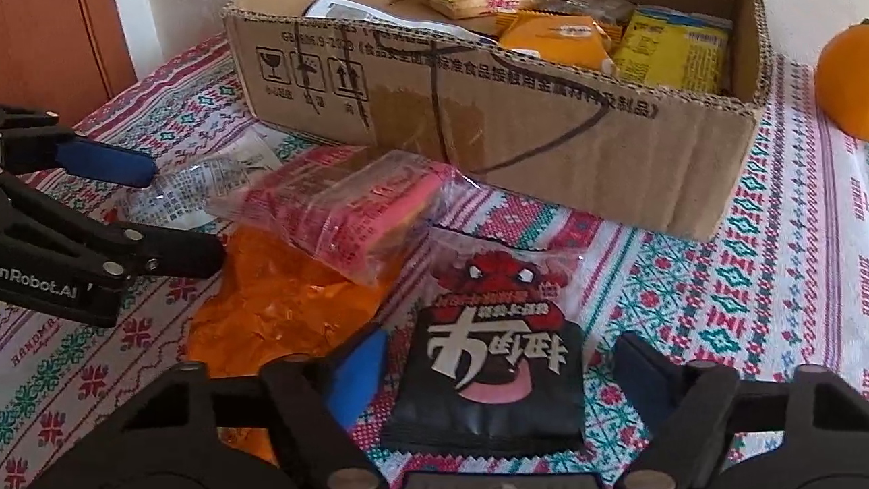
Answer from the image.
Query: Ranking the objects by how close they appear to the image's bottom edge, closest first, does the orange at (865, 90) rank above the black snack packet at (491, 382)?
Result: no
Query: To make the black snack packet at (491, 382)'s bounding box enclose the orange at (865, 90) as well, do you extend it on the right or left side?
Result: right
Query: With left and right reversed by mistake, which of the black snack packet at (491, 382) or the orange at (865, 90) would be picked as 'the one on the right'?
Result: the black snack packet
Query: Would the camera flash's light be stronger by the time it reached the black snack packet at (491, 382) than at the orange at (865, 90)?
Result: yes
Query: Towing the orange at (865, 90) and the black snack packet at (491, 382) away from the lens together, is the black snack packet at (491, 382) the trailing one?
Result: yes
